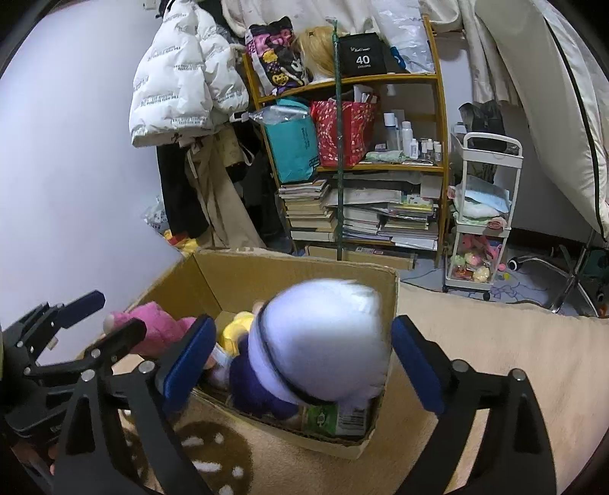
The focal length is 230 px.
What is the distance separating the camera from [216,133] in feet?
2.91

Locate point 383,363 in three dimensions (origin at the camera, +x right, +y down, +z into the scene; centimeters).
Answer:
(3.6, 4.9, 9.3)

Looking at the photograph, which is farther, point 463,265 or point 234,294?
point 463,265

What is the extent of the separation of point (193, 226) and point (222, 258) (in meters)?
0.84

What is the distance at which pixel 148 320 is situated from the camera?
0.16 meters

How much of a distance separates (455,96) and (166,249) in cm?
160.5

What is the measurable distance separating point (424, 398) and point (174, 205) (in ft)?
3.50

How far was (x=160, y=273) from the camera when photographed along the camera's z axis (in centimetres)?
114.4

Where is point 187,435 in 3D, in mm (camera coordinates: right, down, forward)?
(-129, 204, 178)

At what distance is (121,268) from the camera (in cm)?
93.3

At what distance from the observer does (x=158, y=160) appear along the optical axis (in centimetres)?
82.0

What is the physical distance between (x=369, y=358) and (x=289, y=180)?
2.936ft

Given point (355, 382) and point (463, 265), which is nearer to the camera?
point (355, 382)

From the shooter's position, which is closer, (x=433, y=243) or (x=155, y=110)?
(x=155, y=110)

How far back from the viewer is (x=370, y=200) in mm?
872

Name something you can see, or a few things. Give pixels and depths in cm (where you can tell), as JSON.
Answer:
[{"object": "pink plush", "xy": [156, 327], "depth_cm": 16.3}, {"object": "green-labelled packet", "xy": [335, 419]}, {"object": "white cart", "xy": [483, 213], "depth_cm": 54.6}]

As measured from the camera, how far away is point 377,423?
0.568 ft

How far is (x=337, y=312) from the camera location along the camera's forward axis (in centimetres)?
9.1
